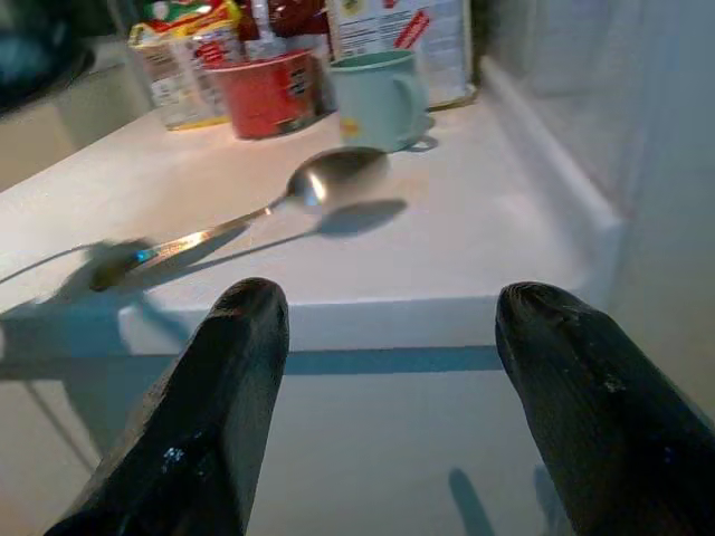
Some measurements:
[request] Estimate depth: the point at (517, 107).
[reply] approx. 0.375 meters
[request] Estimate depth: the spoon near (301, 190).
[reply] approx. 0.304 meters
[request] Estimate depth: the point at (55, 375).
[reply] approx. 0.324 meters
